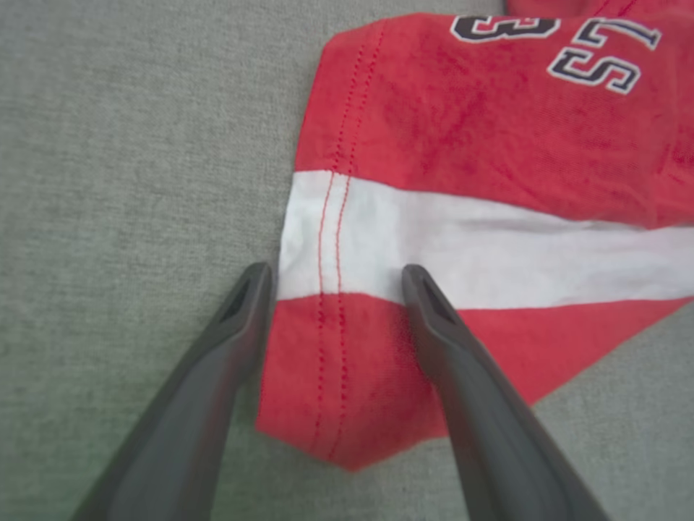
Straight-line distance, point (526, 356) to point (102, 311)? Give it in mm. Straight line: 123 mm.
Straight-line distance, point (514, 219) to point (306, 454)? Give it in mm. Straight line: 93 mm.
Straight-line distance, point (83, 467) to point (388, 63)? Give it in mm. Straight line: 141 mm.
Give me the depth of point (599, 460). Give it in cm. Somewhere near 12.6 cm.
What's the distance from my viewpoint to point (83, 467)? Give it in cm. Roughly 7.8 cm.
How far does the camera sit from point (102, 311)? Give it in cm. Roughly 8.5 cm from the viewpoint.
